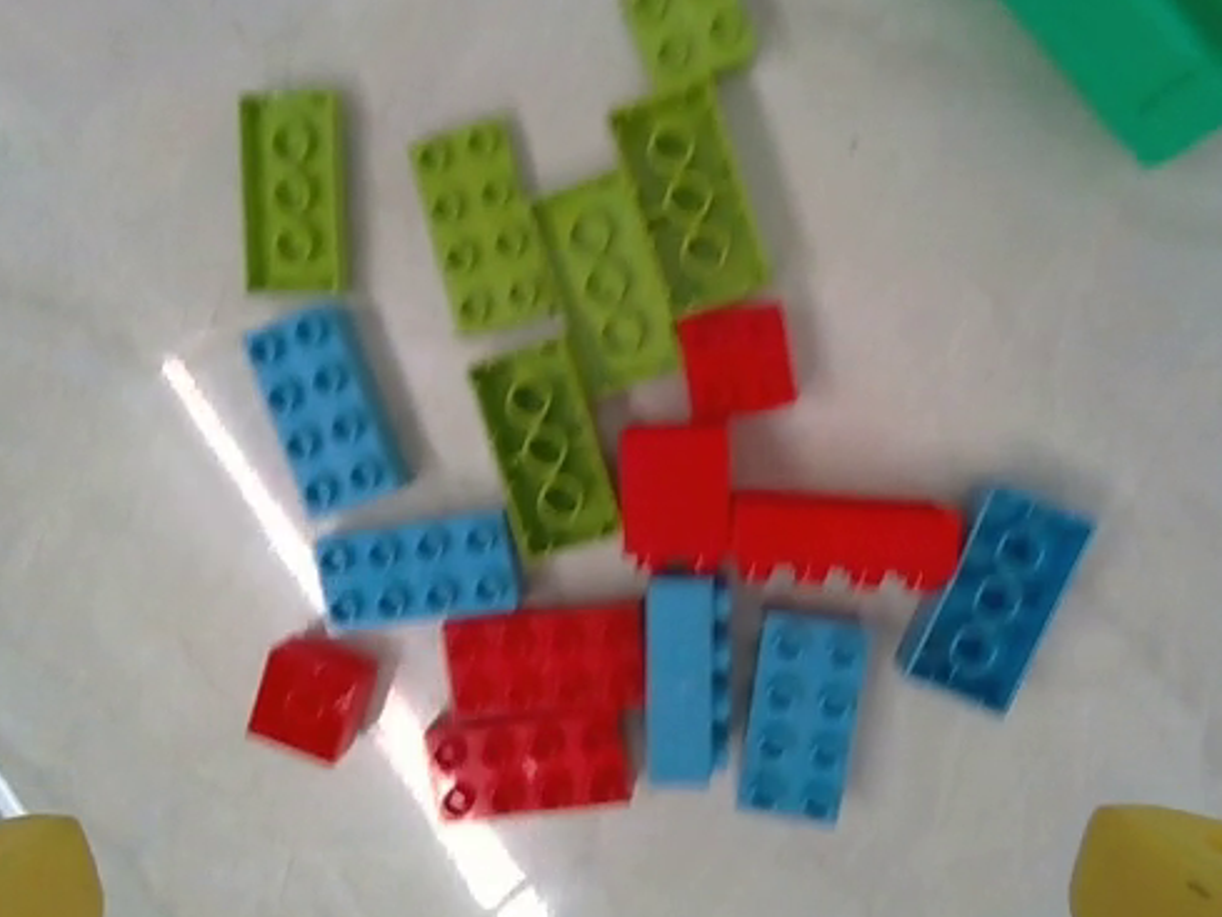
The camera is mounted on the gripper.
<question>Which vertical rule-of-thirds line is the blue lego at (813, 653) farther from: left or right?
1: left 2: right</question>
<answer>1</answer>
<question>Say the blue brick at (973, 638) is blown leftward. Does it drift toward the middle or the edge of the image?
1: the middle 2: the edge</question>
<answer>1</answer>
